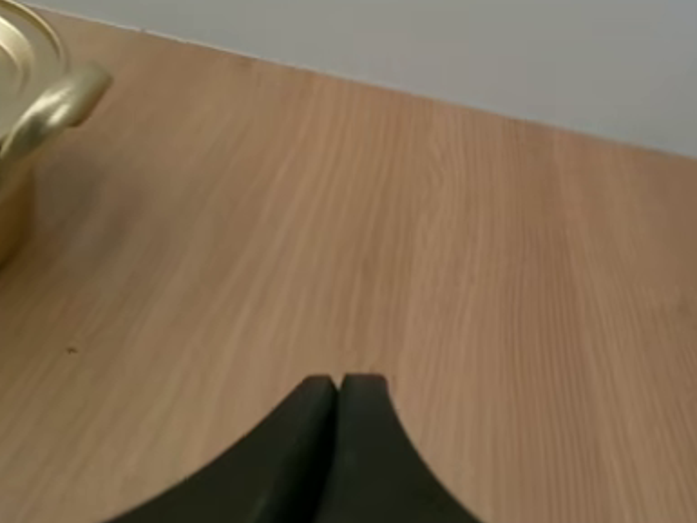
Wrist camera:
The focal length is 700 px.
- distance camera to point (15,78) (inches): 11.1
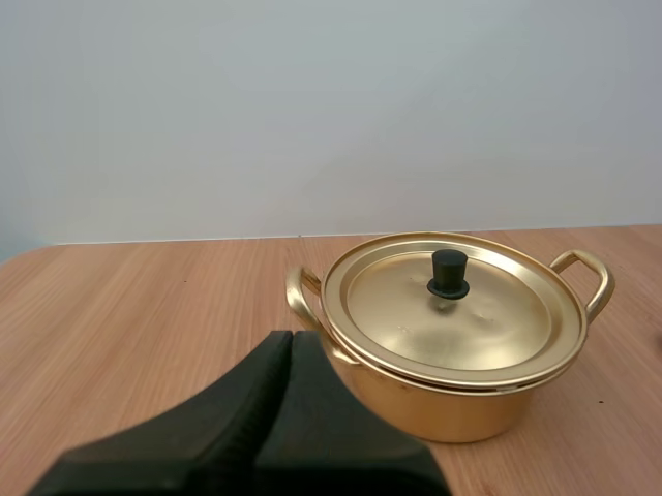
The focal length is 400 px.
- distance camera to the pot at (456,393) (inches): 7.9
